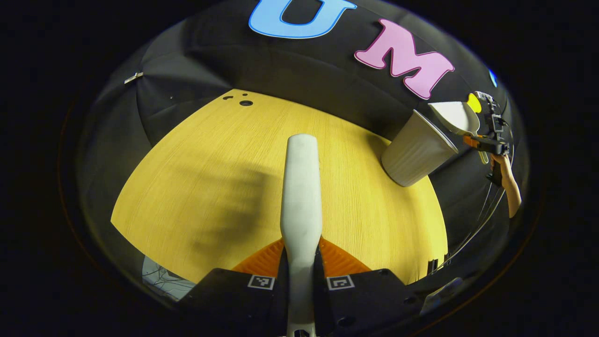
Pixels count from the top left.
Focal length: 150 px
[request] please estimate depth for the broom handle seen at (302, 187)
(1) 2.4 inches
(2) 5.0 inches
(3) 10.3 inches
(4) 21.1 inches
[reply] 2
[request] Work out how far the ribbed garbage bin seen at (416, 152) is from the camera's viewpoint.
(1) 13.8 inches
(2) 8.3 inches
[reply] 1
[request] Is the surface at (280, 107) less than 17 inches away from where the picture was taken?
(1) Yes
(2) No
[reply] 2
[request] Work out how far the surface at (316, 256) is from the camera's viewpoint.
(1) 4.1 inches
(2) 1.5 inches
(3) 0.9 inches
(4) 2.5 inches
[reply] 1
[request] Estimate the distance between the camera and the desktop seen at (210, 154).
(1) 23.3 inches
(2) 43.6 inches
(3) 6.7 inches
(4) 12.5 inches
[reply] 4
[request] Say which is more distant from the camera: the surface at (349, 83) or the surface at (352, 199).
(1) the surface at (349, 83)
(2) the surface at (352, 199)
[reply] 1
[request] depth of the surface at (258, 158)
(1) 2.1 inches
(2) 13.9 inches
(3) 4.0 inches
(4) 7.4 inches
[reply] 2
